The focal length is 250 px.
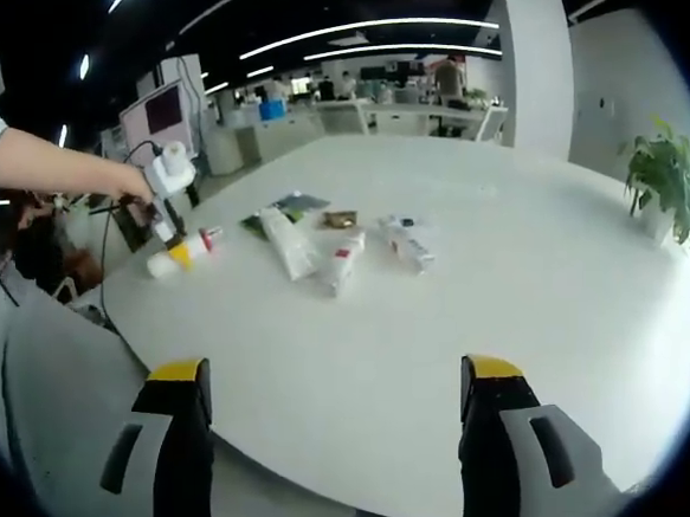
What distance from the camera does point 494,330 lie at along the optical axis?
227 mm

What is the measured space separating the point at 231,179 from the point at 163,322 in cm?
339.2

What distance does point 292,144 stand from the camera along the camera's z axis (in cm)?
259.9

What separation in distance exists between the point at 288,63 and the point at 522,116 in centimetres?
474.2

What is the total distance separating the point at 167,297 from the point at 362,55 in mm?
5840

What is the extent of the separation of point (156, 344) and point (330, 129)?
2.166 meters

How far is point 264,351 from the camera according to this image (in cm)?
24.1

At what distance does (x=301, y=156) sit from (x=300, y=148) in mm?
175

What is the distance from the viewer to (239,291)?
0.319m

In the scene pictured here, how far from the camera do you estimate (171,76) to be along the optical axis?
2537mm

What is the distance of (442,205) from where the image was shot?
450 millimetres

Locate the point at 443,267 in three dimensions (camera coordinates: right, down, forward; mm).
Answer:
(130, 13, 315)

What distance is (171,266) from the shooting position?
0.366 meters

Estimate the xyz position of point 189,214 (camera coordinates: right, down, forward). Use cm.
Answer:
(-41.2, -11.5, 57.1)

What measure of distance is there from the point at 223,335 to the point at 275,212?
0.245 m

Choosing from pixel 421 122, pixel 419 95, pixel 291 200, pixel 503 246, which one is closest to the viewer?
pixel 503 246

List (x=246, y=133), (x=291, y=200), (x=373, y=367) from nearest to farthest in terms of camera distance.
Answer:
(x=373, y=367)
(x=291, y=200)
(x=246, y=133)

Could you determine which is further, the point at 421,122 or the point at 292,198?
the point at 421,122

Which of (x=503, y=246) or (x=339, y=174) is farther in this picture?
(x=339, y=174)

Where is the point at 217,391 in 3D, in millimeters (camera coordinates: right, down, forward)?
(-126, 134, 202)

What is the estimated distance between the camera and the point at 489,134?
4.883 feet

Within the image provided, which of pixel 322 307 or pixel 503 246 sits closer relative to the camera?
pixel 322 307

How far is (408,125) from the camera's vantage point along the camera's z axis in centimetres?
209.1
